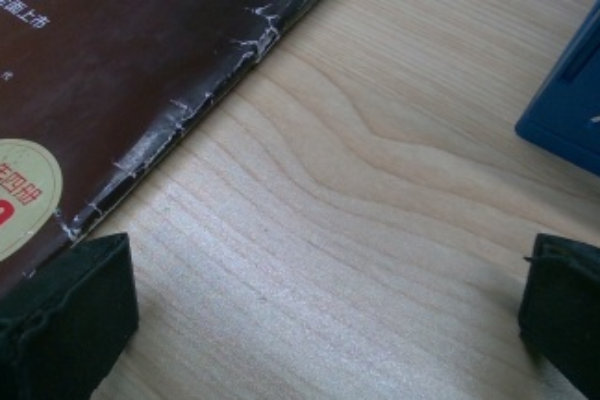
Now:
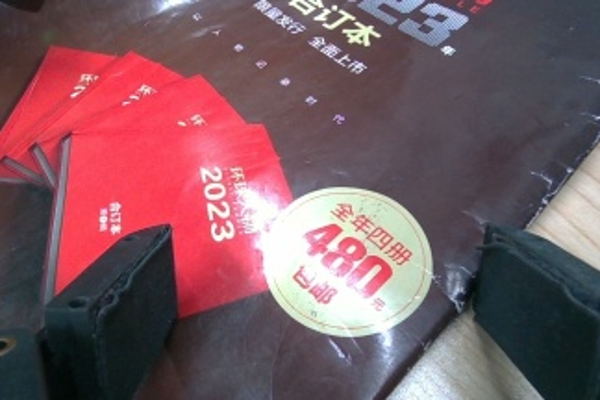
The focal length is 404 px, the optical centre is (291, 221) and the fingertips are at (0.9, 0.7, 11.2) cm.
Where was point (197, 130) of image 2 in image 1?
out of view
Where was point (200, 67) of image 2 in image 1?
out of view
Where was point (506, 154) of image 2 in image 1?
[157, 87]
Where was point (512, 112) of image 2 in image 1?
[174, 47]
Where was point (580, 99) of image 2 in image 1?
[234, 28]
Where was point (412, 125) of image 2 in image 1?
[78, 71]
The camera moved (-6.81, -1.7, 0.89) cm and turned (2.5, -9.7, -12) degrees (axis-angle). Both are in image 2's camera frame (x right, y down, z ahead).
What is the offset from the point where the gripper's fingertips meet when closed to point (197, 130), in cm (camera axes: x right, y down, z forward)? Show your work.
In image 1: out of view, so can't triangulate
Depth ~ 11.5 cm
Right of the camera = (x - centre x) * depth / focal length = (197 - 291) * 11.5 / 404 = -2.7 cm
Down from the camera = (y - centre y) * depth / focal length = (130 - 221) * 11.5 / 404 = -2.6 cm
From the fingertips = (right, down, depth) - fingertips = (-2.7, -2.6, 11.5) - (0.9, 0.7, 11.2) = (-3.6, -3.3, 0.3) cm
Would the fingertips close on that exact spot? no
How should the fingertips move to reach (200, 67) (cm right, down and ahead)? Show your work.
In image 1: out of view, so can't triangulate
Depth ~ 13.4 cm
Right of the camera = (x - centre x) * depth / focal length = (200 - 291) * 13.4 / 404 = -3.0 cm
Down from the camera = (y - centre y) * depth / focal length = (67 - 221) * 13.4 / 404 = -5.1 cm
From the fingertips = (right, down, depth) - fingertips = (-3.0, -5.1, 13.4) - (0.9, 0.7, 11.2) = (-3.9, -5.8, 2.2) cm
Would the fingertips close on that exact spot? no
